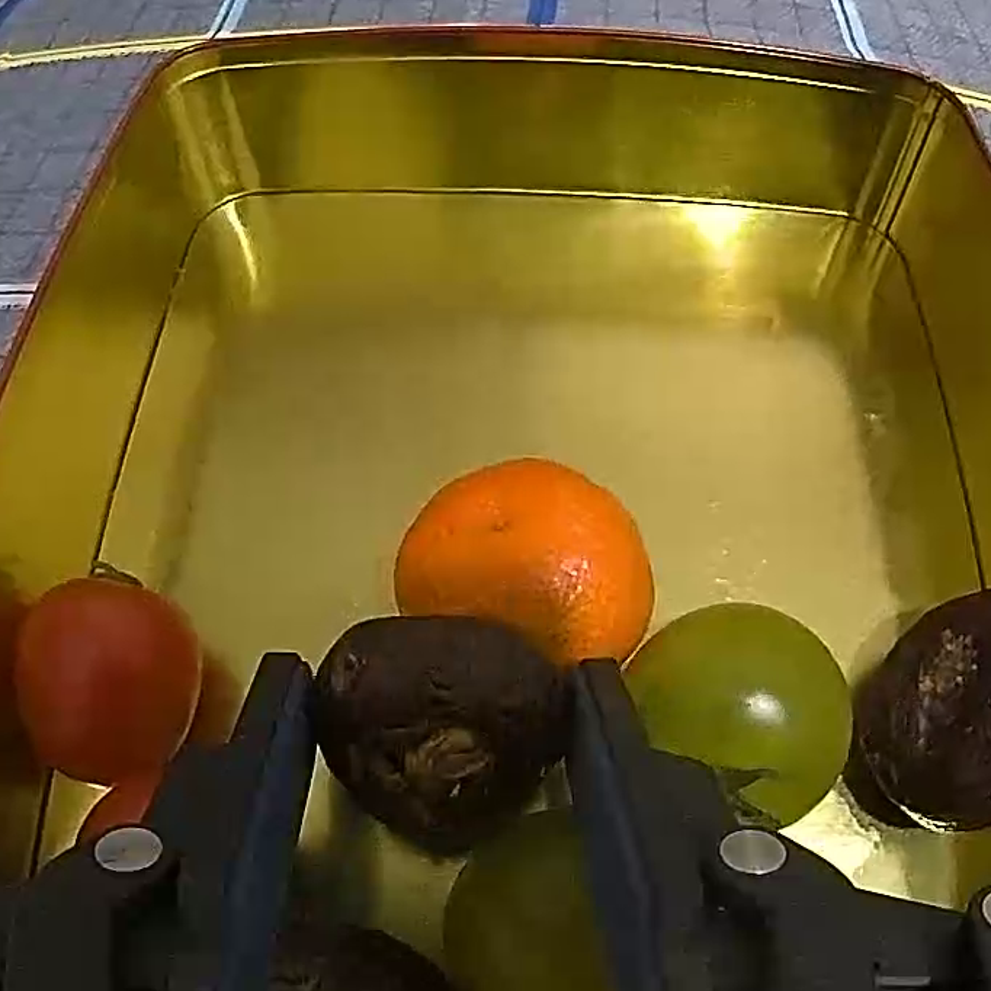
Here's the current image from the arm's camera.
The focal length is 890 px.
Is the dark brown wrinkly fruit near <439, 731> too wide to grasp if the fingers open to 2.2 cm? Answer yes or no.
Yes
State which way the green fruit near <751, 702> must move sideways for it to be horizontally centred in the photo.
left
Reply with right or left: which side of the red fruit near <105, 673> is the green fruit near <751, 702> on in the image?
right
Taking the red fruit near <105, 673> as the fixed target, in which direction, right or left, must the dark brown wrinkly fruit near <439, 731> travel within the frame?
left
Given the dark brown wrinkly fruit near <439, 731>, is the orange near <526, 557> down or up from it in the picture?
up
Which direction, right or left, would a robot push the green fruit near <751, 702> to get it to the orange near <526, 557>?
left
